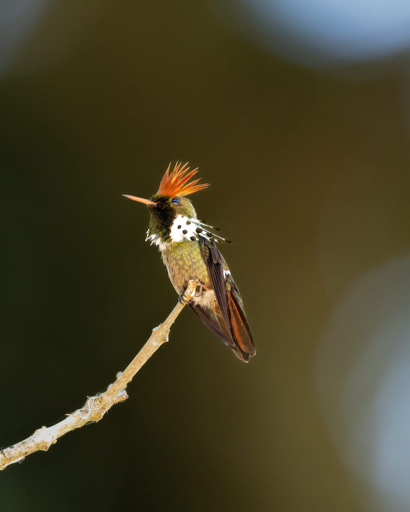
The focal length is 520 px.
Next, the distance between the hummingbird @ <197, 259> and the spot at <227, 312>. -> 0.8 inches.
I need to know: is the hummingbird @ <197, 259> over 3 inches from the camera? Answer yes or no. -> Yes.
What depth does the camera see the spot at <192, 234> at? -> 6.9 inches.
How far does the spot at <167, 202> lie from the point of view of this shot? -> 6.8 inches.
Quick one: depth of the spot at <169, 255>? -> 7.0 inches.
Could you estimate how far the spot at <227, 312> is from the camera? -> 6.6 inches.
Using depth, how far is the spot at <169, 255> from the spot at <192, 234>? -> 0.4 inches.
